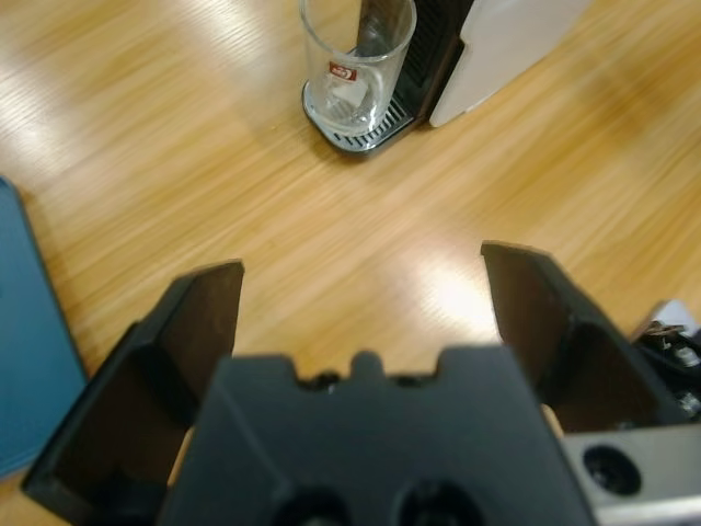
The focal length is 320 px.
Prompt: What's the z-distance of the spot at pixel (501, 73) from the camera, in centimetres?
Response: 29.0

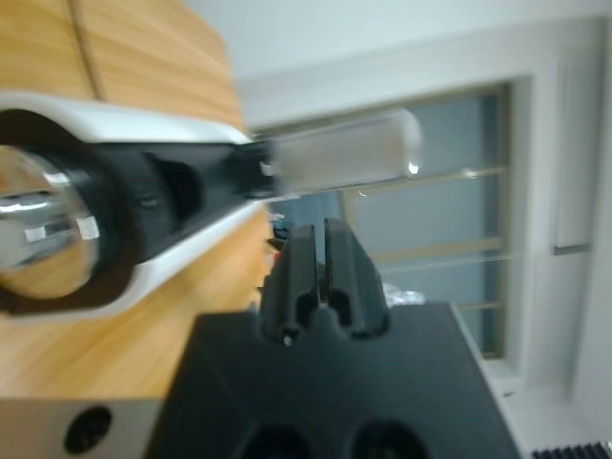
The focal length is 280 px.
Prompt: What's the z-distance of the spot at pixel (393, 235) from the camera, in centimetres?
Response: 213.1

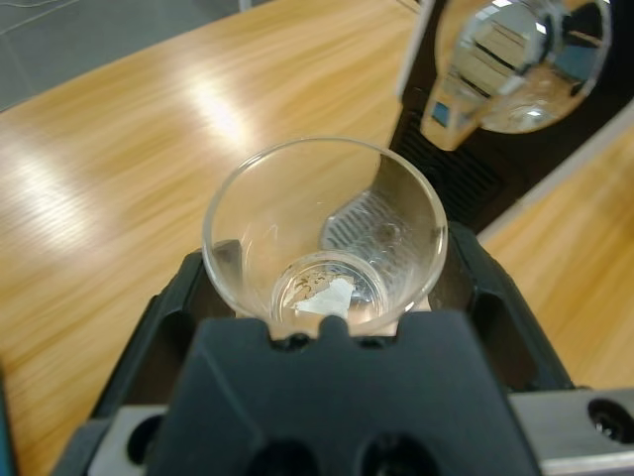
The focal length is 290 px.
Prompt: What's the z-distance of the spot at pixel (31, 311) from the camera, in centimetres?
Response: 22.0

